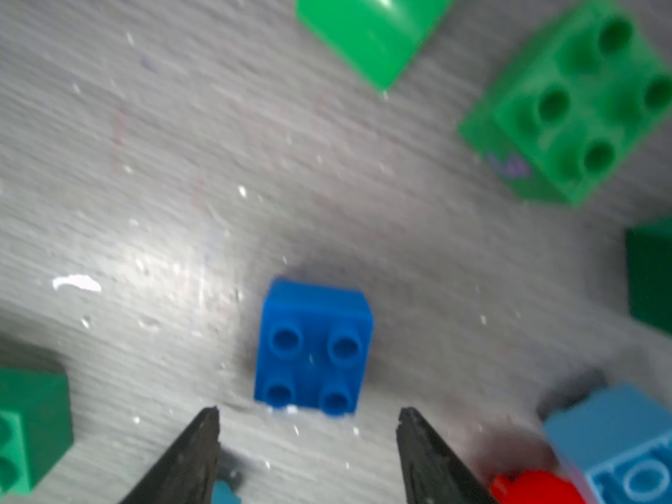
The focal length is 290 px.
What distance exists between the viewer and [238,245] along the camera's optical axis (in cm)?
9.4

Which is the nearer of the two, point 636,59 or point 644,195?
point 636,59

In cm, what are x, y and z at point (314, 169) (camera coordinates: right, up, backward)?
(-0.7, 2.4, -9.0)

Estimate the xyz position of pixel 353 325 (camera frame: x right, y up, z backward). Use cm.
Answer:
(0.4, -1.9, -8.2)

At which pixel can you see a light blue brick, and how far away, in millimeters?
(638, 453), 93 millimeters

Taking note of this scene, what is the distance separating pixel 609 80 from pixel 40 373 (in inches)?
7.51

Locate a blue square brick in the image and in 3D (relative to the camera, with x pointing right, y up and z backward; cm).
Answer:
[315,349], at (-0.6, -2.6, -8.2)

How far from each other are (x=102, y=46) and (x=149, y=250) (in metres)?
0.06

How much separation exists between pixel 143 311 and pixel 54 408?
0.05 m

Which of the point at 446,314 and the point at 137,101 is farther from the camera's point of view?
the point at 446,314

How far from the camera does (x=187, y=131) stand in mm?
85

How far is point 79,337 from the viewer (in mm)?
99

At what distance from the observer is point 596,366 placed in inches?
4.40

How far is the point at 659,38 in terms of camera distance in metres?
0.09

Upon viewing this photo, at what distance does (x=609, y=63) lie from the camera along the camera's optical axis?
0.07m

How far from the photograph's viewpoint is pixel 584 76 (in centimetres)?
7.0

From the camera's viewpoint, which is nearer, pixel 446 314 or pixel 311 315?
pixel 311 315

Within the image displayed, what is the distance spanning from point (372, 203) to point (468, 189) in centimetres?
3.0

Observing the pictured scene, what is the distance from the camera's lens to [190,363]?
0.339 ft

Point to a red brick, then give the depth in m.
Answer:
(538,490), 0.111 m
